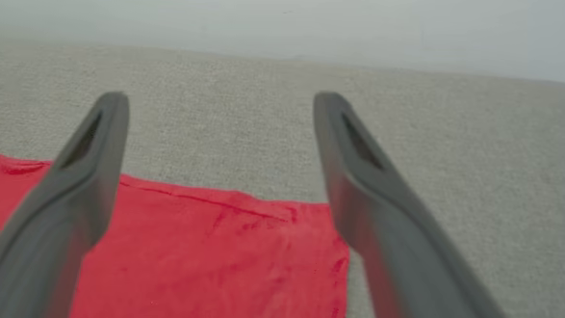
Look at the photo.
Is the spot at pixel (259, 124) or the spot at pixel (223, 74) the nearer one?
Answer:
spot at pixel (259, 124)
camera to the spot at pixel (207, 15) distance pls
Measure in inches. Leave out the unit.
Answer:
23.4
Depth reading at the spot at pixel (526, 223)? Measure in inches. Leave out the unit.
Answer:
12.5
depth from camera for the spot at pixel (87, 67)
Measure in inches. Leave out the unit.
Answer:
16.5
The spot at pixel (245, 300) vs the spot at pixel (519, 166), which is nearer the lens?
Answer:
spot at pixel (245, 300)
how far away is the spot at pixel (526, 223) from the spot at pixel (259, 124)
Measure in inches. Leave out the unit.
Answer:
7.2
